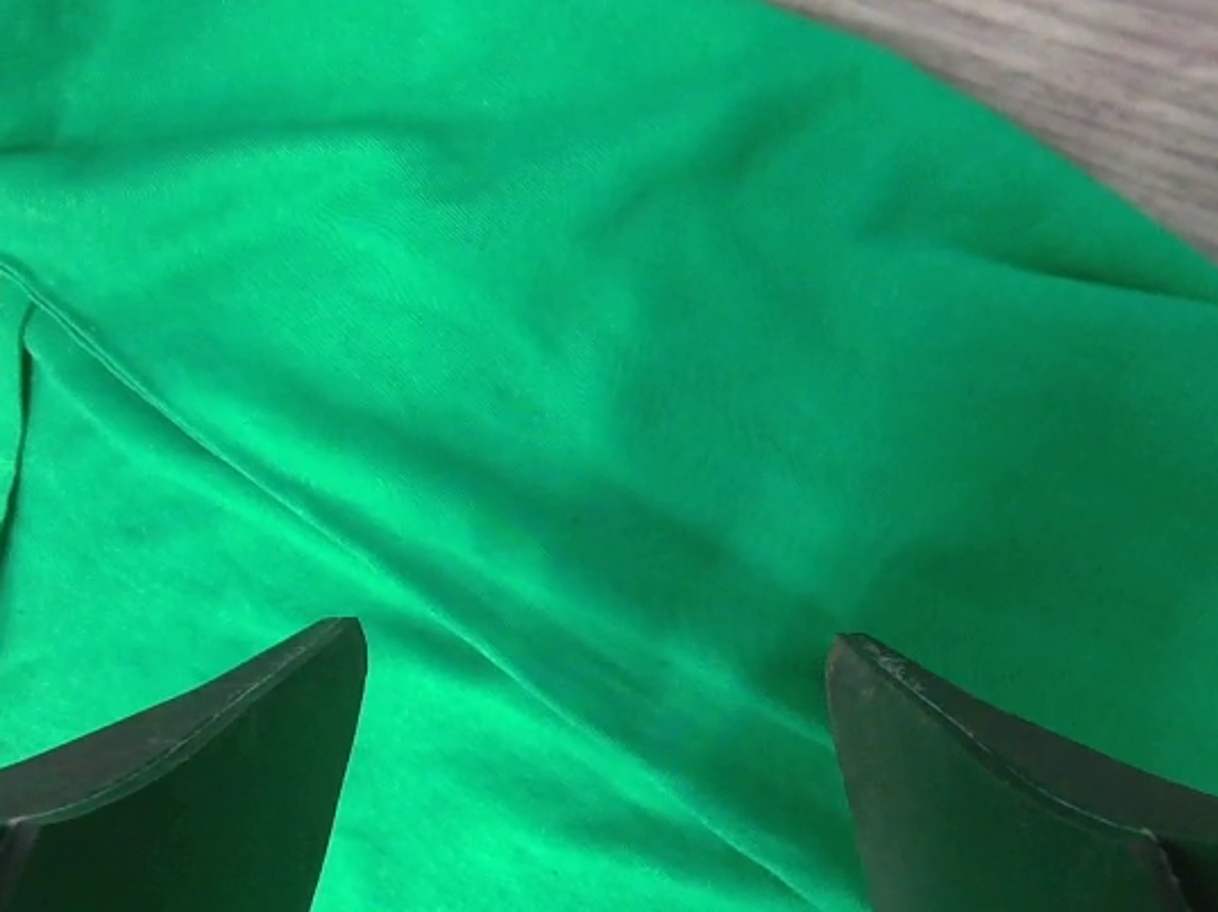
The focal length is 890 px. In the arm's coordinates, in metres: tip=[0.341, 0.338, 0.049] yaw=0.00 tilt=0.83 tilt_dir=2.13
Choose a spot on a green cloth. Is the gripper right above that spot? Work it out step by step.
Green cloth: pixel (615, 350)
Going straight down, the gripper lands at: (661, 614)
Gap right in the picture: about -0.009 m
Gap up in the picture: about 0.050 m
Picture right, in the arm's axes = (cos(yaw), sin(yaw)) = (cos(0.00), sin(0.00)) = (1.000, 0.000)
Picture up, in the arm's axes = (-sin(yaw), cos(yaw)) = (0.000, 1.000)
Move = gap right * picture right + gap up * picture up = -0.009 * (1.000, 0.000) + 0.050 * (0.000, 1.000) = (-0.009, 0.050) m
Goal = tip + move = (0.341, 0.338) + (-0.009, 0.050) = (0.332, 0.388) m
Distance to move = sqrt((-0.009)^2 + 0.050^2) = 0.051 m
Lined up (within 0.02 m)? 0.051 >= 0.02, so no
